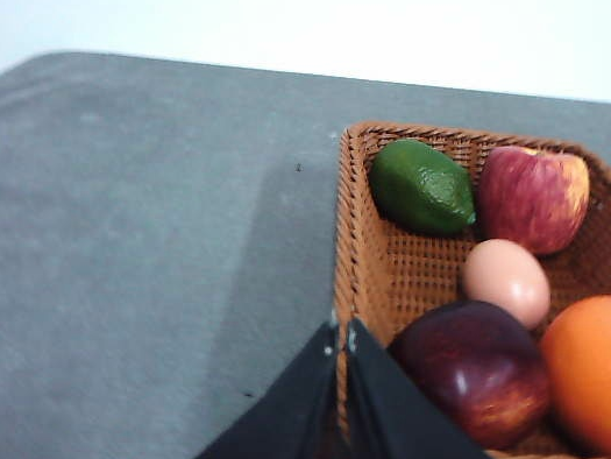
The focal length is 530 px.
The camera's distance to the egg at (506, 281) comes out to 0.276 meters.
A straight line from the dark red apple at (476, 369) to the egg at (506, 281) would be 0.092 meters long.
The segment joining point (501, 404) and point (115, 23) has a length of 0.668 meters.
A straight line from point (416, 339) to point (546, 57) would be 0.606 meters long.
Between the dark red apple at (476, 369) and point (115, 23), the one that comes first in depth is the dark red apple at (476, 369).
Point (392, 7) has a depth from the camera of 0.658 meters.
